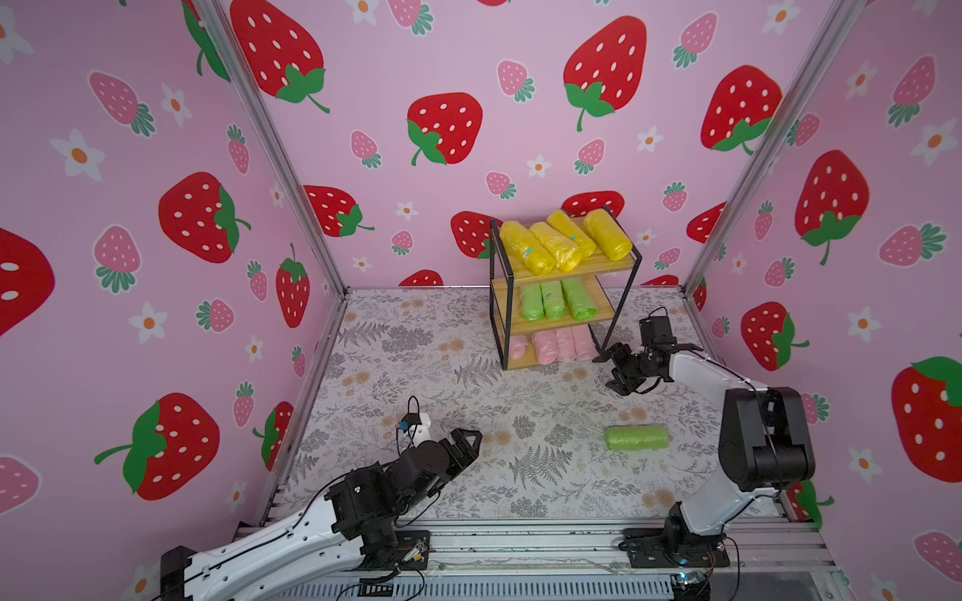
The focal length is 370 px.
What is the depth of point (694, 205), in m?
1.05
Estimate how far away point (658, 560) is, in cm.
73.7
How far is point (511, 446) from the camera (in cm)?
89.5
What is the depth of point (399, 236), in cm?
112.3
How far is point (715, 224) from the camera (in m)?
1.08
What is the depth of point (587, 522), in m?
0.80
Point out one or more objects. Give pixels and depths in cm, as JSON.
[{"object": "wooden shelf black metal frame", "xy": [559, 318], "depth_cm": 91.4}]
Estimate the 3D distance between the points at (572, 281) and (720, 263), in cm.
51.4
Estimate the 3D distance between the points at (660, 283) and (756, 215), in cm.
35.3
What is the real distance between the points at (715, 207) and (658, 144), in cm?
28.3
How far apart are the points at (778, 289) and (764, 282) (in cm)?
5.2
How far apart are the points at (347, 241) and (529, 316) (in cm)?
62.2
